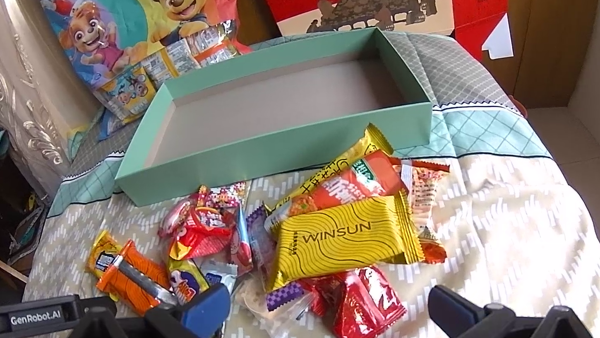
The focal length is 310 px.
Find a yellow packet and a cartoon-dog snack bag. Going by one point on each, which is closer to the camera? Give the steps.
Yellow packet: pixel (363, 233), depth ≈ 21.8 cm
Cartoon-dog snack bag: pixel (120, 3), depth ≈ 36.1 cm
Depths: 21.8 < 36.1
Closer to the camera: yellow packet
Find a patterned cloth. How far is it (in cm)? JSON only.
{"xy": [515, 231], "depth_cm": 25.7}
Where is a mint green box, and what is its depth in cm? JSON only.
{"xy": [287, 106], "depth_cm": 42.2}
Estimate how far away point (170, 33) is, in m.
0.422
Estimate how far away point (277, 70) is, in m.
0.476
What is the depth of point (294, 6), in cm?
48.0
